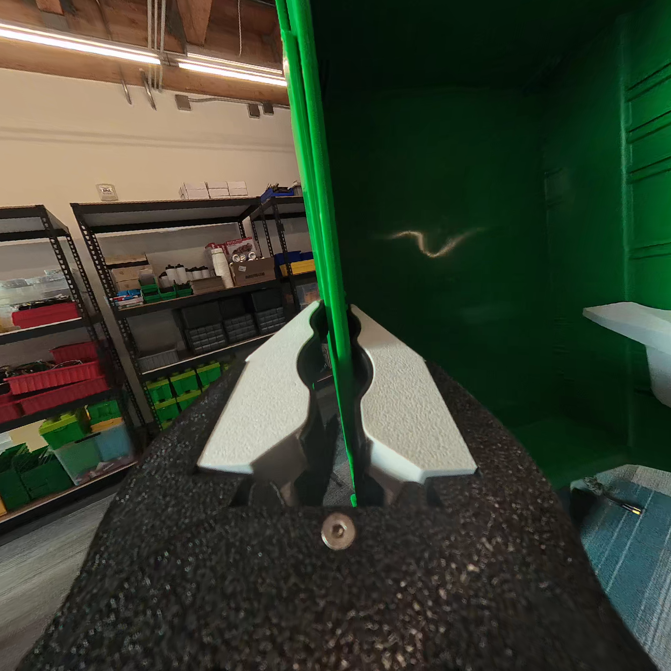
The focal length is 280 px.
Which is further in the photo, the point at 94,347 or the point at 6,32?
the point at 94,347

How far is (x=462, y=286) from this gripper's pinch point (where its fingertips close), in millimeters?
109

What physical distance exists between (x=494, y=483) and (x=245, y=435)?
58mm

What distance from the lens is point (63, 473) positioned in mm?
1859

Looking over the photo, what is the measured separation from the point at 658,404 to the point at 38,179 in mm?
3330

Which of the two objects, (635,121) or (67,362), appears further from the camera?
(67,362)

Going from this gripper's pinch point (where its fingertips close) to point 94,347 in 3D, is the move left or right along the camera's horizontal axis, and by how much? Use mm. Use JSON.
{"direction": "left", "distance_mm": 1578}

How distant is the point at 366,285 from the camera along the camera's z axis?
0.189 m

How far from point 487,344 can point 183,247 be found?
9.892 feet

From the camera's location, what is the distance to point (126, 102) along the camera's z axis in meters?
2.337

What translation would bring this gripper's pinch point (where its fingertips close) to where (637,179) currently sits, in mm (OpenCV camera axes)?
(180, -78, 16)

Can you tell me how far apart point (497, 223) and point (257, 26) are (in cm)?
388.2

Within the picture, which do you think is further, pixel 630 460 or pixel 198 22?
pixel 198 22

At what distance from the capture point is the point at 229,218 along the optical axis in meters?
2.772

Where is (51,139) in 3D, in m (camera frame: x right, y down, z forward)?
(-2.144, -1.477, 2.126)

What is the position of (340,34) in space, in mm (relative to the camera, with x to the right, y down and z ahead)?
(3, -156, 146)

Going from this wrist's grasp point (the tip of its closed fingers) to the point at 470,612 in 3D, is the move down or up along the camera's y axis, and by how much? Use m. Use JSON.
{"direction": "down", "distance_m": 0.056}

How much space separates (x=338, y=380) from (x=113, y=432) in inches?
97.54

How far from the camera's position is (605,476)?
1.307m

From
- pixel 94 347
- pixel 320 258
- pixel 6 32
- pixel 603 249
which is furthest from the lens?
pixel 94 347

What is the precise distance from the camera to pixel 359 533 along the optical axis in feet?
0.164

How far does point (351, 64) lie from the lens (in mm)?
161

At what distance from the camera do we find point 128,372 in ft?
8.052

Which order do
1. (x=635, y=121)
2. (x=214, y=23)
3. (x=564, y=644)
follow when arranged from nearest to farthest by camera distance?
(x=564, y=644), (x=635, y=121), (x=214, y=23)

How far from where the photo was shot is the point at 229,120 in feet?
9.084

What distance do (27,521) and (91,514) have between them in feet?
1.457

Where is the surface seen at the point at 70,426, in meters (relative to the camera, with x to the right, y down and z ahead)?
(-1.663, 0.568, 1.764)
